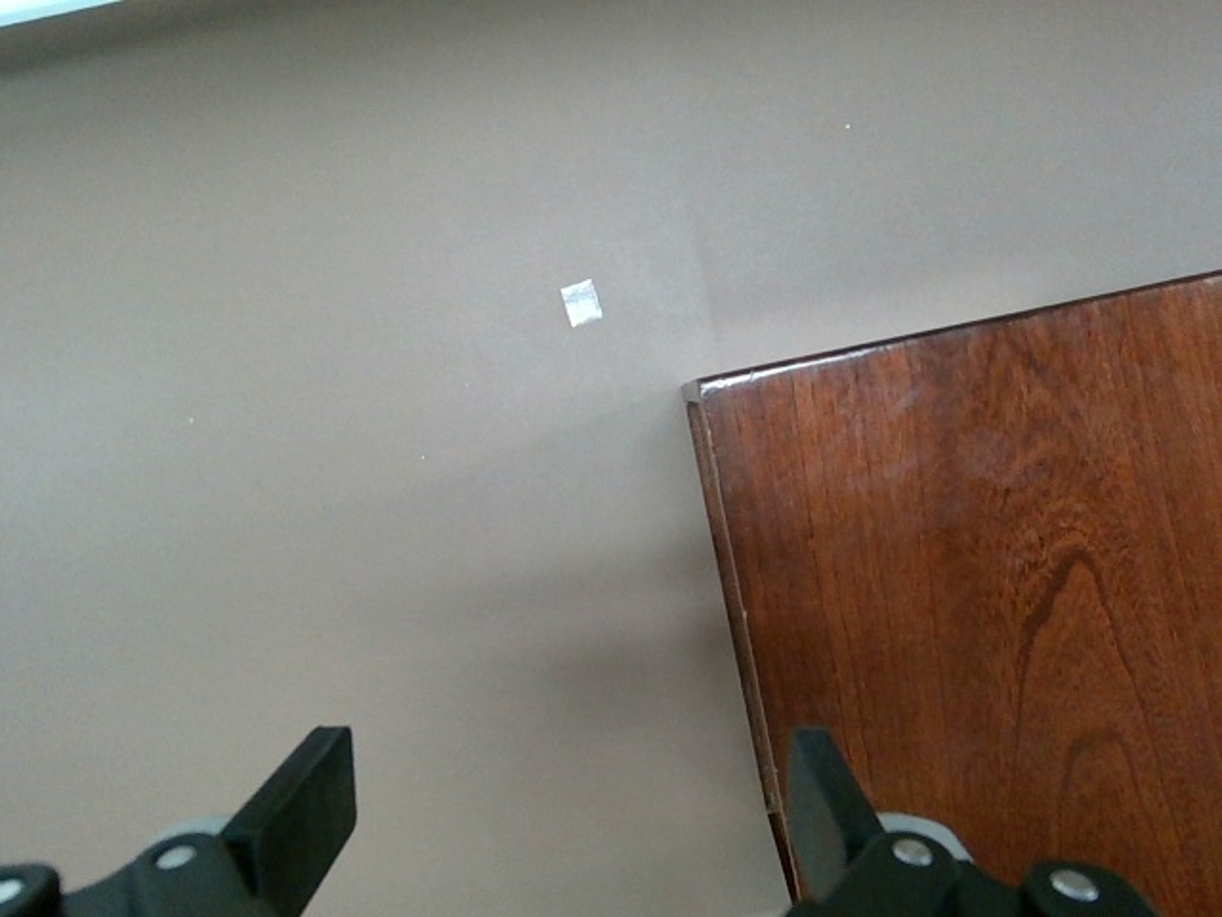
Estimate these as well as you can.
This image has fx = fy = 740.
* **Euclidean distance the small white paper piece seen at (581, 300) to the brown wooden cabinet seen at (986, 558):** 33cm
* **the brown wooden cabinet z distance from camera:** 34cm
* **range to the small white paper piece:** 54cm
